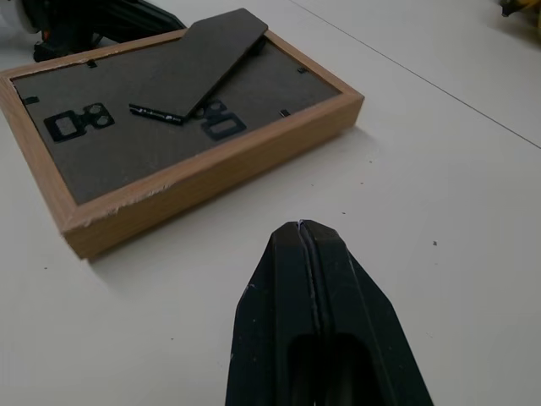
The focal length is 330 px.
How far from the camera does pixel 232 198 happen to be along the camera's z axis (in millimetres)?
173

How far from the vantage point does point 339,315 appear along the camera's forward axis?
0.060 metres

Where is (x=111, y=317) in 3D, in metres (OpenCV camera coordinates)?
(-0.061, 0.045, 0.130)

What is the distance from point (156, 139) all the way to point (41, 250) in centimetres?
7.1

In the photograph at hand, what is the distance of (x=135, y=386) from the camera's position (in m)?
0.116

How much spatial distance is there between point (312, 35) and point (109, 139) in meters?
0.217

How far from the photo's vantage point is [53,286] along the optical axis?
0.135 meters

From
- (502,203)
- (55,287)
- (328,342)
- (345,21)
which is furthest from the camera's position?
(345,21)

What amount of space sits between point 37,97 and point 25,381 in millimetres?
140

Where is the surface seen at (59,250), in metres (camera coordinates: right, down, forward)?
(-0.092, 0.021, 0.146)

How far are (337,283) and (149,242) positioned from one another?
109 millimetres

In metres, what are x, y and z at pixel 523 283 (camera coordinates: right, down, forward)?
(0.124, 0.039, 0.159)

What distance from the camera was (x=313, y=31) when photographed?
302 mm

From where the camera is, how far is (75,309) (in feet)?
0.428

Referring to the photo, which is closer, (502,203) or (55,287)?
(55,287)

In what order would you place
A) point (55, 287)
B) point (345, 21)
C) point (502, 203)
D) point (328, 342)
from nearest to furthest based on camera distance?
point (328, 342), point (55, 287), point (502, 203), point (345, 21)

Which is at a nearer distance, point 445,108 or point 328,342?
point 328,342

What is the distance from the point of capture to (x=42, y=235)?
0.151 m

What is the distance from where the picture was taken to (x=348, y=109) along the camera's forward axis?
0.197 metres

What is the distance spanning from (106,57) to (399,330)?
22.1 cm

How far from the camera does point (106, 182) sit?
0.142m

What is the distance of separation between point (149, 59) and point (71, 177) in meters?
0.104
